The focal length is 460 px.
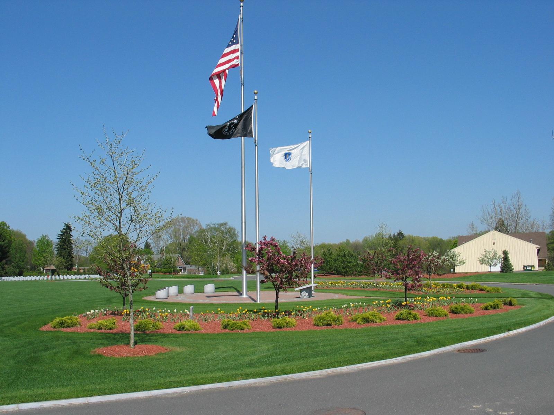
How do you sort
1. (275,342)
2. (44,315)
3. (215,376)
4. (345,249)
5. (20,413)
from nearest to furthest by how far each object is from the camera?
(20,413) < (215,376) < (275,342) < (44,315) < (345,249)

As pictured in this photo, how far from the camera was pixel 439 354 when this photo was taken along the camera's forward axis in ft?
33.5

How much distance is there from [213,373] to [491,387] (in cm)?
490

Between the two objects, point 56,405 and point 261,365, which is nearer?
point 56,405

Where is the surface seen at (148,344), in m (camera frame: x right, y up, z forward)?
(-3.40, -3.63, 12.22)

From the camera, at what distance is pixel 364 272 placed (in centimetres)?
5081

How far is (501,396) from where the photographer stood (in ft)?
22.6

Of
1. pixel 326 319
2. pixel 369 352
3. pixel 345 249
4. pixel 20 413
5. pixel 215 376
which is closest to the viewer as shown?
pixel 20 413

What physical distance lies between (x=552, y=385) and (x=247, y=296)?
1858 centimetres

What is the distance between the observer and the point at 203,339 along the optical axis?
13.2 m

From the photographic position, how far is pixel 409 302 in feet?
68.4

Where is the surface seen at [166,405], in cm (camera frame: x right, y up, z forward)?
(-167, -300, 695)

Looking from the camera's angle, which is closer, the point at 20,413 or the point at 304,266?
the point at 20,413

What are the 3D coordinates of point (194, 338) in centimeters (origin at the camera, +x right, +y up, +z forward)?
(-239, -379, 1330)

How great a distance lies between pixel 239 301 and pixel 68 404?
16.1m

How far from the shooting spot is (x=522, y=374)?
8219 mm

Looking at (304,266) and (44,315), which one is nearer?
(304,266)

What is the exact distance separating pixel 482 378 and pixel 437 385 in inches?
36.7

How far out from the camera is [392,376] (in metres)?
8.38

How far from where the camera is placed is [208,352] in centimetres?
1112

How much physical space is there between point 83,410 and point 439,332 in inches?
382

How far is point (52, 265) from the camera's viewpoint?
7438 cm

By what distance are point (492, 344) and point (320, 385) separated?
572 centimetres
